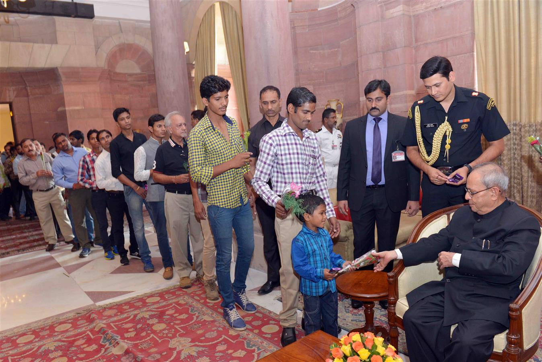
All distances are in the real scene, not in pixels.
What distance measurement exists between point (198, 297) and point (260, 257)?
2.85ft

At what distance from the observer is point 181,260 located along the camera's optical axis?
14.6 ft

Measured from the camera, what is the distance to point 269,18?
16.3 ft

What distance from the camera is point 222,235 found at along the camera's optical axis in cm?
327

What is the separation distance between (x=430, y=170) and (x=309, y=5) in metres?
5.97

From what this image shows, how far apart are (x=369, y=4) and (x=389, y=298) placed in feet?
16.5

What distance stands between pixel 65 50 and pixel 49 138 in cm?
236

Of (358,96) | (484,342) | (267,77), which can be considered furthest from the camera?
(358,96)

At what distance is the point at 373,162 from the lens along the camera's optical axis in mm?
3367

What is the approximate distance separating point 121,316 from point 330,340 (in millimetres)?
2368

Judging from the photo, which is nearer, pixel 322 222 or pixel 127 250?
pixel 322 222

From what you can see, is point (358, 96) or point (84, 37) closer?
point (358, 96)

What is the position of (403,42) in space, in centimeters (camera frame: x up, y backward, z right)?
(196, -590, 187)

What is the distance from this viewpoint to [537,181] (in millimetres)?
4883

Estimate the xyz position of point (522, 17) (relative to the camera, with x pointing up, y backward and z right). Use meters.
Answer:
(1.85, -4.76, 2.86)

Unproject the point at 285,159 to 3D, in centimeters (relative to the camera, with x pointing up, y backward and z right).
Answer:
(15, -286, 10)

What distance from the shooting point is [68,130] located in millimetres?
10289

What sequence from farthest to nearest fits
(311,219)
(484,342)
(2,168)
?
(2,168), (311,219), (484,342)

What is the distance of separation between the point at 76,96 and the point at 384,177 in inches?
366

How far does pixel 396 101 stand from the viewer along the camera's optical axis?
6.11m

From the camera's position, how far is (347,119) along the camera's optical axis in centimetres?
762

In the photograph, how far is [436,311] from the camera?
7.71 ft

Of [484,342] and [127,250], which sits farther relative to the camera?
[127,250]
